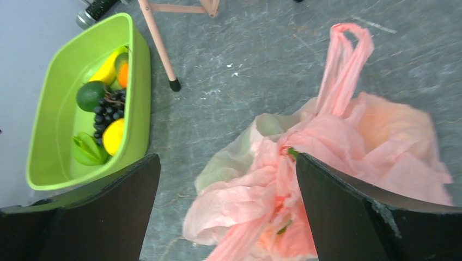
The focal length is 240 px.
Prompt: Determine whether a 360 mm forward translation of the gripper leaves the fingertips short of the point level with the lemon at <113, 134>. Reply YES or NO.
Response: NO.

Prompt: With the lemon held still, would the gripper need to move right to line up with it? Reply YES or NO.
Response: NO.

Prompt: Is the lemon on the right-hand or left-hand side of the bag at <238, 207> in this picture?
Response: Left.

